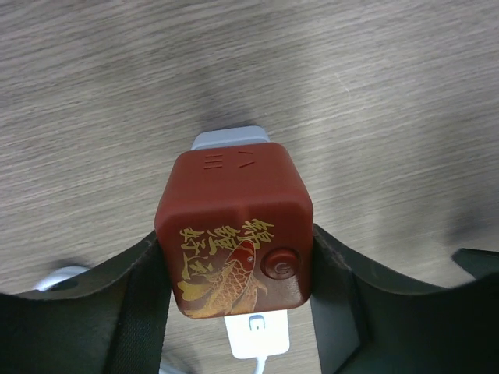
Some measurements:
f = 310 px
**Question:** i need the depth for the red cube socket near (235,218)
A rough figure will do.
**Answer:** Roughly 0.10 m

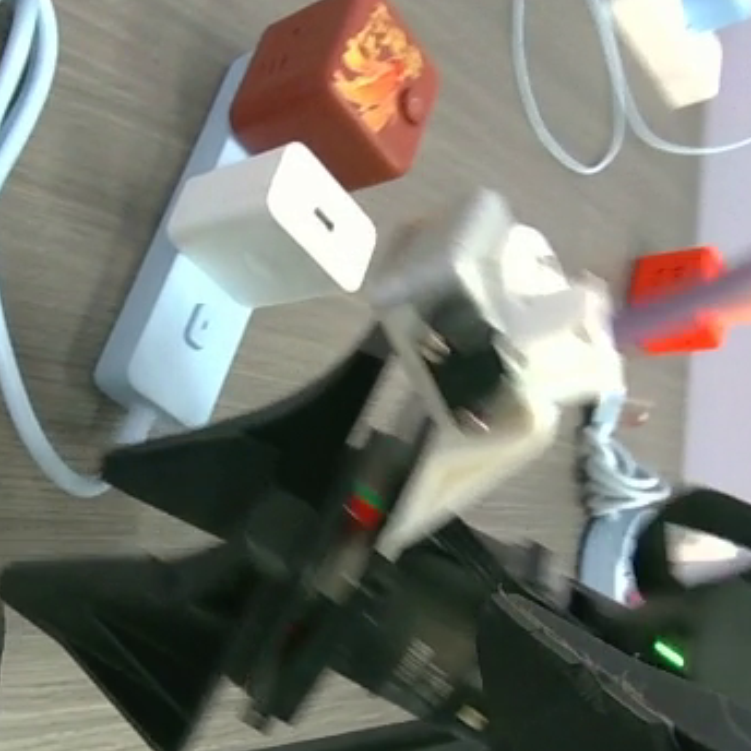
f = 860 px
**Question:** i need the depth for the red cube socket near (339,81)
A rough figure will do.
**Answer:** Roughly 0.31 m

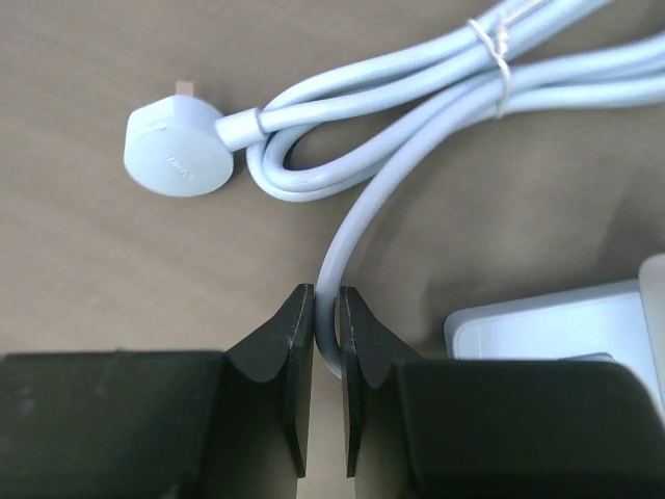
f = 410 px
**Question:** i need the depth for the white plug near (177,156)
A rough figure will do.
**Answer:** Roughly 0.14 m

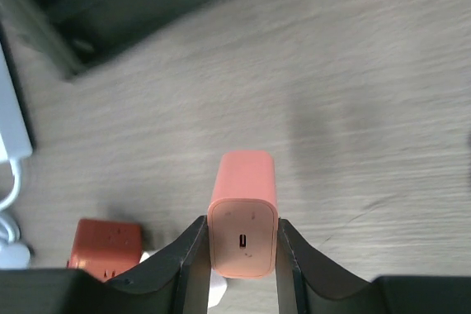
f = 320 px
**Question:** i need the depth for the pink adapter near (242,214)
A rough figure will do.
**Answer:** Roughly 0.12 m

